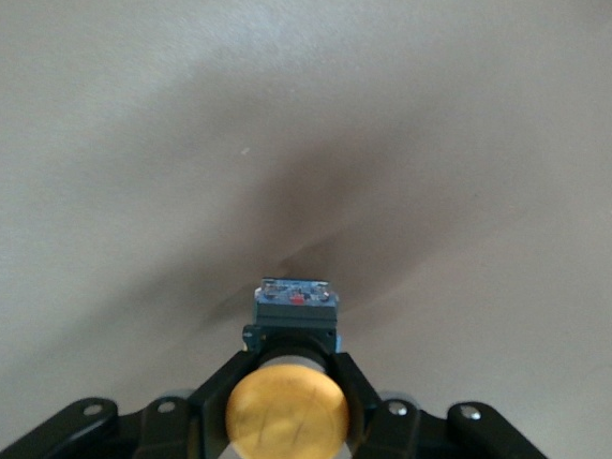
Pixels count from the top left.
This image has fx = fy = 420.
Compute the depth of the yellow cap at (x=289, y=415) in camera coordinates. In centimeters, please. about 12.4 centimeters
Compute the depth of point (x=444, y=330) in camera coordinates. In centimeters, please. about 21.9 centimeters
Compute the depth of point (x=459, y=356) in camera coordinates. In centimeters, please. about 22.5 centimeters
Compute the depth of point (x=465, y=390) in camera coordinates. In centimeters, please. about 23.2 centimeters
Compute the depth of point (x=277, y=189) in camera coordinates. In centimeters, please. about 18.9 centimeters
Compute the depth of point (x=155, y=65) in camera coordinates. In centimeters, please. about 17.0 centimeters
